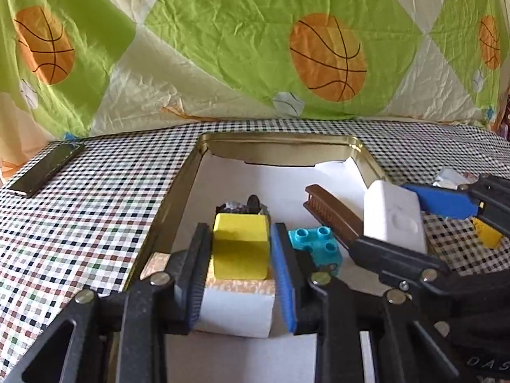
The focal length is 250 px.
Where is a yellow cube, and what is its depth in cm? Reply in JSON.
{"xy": [239, 244], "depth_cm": 11.7}
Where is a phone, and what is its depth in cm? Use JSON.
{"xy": [47, 168], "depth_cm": 32.4}
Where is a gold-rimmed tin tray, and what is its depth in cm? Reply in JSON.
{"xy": [280, 138], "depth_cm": 30.4}
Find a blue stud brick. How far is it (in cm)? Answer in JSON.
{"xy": [315, 244], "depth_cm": 15.7}
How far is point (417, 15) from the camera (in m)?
0.344
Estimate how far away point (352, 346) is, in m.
0.048
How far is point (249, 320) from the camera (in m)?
0.124
